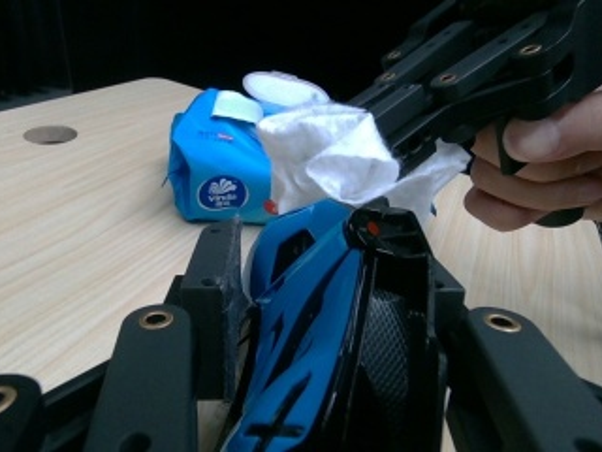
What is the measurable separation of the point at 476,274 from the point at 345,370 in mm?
291

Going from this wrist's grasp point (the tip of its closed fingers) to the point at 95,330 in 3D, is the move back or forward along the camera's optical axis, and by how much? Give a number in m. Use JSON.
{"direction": "forward", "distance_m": 0.099}

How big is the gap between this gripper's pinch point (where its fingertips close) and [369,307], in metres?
0.048

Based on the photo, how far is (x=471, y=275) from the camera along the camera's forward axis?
0.321 metres

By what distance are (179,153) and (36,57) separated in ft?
7.229

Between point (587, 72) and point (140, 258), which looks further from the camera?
point (140, 258)

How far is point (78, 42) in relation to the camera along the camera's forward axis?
126.3cm

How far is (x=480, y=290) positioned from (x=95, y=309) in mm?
261

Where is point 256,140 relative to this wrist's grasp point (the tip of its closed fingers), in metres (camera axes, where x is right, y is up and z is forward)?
(-0.034, 0.073, 0.197)

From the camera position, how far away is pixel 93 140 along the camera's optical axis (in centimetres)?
39.5

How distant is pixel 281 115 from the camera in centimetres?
11.0

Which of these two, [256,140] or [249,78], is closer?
[256,140]

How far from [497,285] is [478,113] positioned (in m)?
0.225

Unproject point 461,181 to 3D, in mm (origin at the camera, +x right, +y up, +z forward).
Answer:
(175, 49, 463)

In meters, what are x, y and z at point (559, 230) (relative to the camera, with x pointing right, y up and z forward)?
(0.244, -0.004, 0.407)

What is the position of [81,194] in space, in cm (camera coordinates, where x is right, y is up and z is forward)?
(-17.6, 2.5, 31.3)

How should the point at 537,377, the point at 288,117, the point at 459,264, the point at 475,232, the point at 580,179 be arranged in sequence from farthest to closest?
1. the point at 475,232
2. the point at 459,264
3. the point at 580,179
4. the point at 288,117
5. the point at 537,377

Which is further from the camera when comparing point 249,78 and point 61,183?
point 249,78

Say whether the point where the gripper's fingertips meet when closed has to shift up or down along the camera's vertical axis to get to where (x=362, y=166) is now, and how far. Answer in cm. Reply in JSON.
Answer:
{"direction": "up", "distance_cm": 2.3}

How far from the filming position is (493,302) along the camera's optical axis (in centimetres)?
29.9

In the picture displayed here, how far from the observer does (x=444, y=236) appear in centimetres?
36.0

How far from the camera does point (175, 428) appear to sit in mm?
46

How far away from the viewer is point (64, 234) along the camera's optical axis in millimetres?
272

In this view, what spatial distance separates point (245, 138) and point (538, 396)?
0.904 feet

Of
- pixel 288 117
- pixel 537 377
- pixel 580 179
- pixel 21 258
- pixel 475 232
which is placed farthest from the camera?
pixel 475 232

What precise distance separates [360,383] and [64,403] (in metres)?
0.045

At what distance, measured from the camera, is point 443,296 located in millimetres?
71
